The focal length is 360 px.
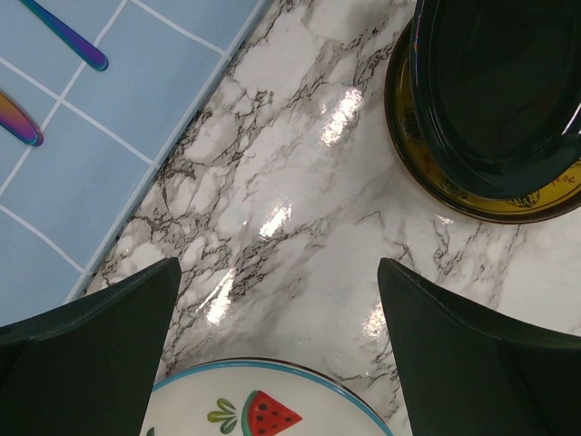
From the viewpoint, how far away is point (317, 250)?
0.230m

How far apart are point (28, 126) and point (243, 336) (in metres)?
0.197

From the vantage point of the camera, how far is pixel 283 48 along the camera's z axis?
0.230 meters

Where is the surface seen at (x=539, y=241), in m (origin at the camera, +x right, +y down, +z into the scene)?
(0.158, 0.012, 0.225)

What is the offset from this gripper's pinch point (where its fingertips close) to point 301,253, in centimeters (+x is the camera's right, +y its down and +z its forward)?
(1.2, 0.2, 8.2)

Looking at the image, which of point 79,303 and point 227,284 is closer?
point 79,303

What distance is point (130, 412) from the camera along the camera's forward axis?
0.107m

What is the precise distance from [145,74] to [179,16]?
0.142 ft

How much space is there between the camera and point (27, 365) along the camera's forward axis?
6.6 cm

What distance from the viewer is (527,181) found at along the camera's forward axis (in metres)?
0.187

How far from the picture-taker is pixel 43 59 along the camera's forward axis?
0.235 meters

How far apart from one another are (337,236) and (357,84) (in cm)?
9.9

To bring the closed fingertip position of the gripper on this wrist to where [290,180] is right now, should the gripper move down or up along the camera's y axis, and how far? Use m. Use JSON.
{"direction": "up", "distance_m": 0.046}

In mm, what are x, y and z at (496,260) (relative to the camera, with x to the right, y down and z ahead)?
(130, 24, 226)

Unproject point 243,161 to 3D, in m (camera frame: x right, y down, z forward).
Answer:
(-0.032, -0.040, 0.232)

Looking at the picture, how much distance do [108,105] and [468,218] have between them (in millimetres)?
246

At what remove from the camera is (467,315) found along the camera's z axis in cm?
8.6

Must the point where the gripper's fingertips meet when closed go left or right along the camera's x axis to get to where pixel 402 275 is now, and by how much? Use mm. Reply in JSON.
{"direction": "right", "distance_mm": 44}

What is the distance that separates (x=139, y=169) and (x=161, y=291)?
125mm

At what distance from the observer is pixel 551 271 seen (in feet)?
0.739

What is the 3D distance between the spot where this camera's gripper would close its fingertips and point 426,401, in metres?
0.074

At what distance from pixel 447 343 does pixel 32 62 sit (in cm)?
29.3

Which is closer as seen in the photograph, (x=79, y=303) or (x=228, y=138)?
(x=79, y=303)

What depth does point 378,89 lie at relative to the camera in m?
0.228

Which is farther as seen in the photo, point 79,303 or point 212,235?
point 212,235
